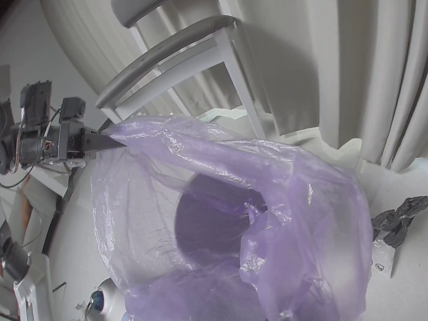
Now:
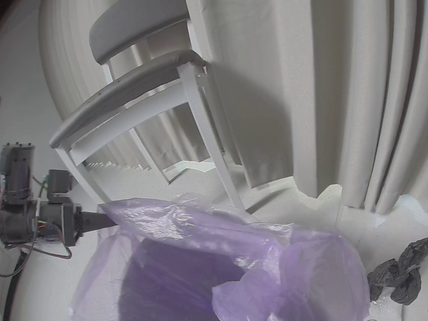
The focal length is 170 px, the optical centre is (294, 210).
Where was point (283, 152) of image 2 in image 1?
[310, 104]
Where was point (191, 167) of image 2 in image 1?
[223, 114]
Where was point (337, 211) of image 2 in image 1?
[355, 163]
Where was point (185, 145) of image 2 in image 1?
[216, 95]
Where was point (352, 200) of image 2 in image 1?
[369, 154]
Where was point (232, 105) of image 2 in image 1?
[263, 60]
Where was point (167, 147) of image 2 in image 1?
[199, 97]
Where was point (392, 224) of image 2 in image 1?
[405, 183]
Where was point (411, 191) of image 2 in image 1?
out of view
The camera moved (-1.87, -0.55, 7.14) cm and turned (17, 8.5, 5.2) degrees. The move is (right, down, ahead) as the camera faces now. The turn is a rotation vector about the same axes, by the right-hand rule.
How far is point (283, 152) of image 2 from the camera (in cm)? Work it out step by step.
In image 1: (310, 104)
Lens distortion: too large to triangulate
Depth by eye: about 51.6 cm
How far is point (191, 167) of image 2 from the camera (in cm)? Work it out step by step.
In image 1: (223, 114)
Lens distortion: too large to triangulate
Depth by eye: about 76.3 cm
